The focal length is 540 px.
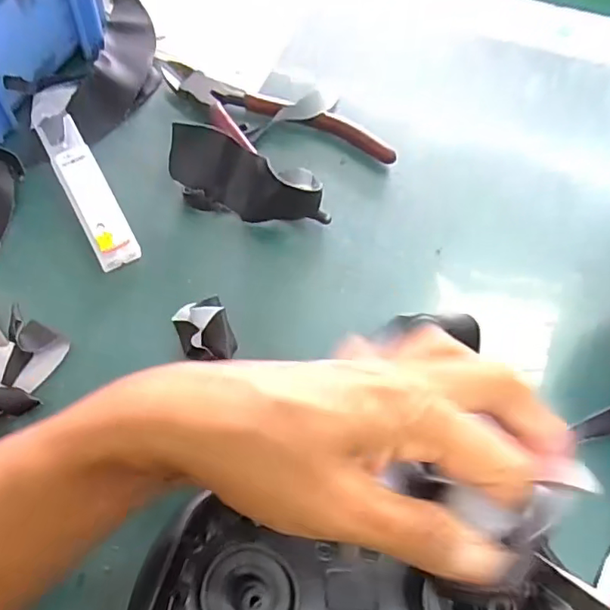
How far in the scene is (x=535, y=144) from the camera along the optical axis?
0.396 meters

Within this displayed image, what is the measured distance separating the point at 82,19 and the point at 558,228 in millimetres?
326

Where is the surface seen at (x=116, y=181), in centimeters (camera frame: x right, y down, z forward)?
(-11.9, -7.6, 33.1)

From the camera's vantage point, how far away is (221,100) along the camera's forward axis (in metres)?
0.368

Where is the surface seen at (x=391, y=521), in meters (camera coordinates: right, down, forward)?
(0.024, 0.064, 0.158)

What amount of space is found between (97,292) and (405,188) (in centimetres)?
20.2

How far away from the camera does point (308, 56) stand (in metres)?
0.407

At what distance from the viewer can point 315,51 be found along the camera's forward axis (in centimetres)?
41.2

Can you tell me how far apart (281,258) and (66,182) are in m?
0.140

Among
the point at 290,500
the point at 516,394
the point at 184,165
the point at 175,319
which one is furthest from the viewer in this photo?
the point at 184,165

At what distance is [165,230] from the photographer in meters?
0.329

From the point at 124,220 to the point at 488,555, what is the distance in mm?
259

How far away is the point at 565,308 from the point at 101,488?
0.902 ft

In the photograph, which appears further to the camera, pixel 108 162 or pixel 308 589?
pixel 108 162

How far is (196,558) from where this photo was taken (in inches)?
8.21

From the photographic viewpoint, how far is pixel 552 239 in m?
0.363

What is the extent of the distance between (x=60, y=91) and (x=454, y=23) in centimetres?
27.7

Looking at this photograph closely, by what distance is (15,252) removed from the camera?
31.4 cm

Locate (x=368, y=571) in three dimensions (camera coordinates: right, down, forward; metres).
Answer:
(0.026, 0.114, 0.227)

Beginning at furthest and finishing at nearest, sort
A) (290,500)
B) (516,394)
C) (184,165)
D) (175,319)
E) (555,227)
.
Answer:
(555,227)
(184,165)
(175,319)
(516,394)
(290,500)

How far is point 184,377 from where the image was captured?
0.164m

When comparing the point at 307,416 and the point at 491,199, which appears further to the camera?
the point at 491,199

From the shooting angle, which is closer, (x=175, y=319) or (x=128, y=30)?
(x=175, y=319)
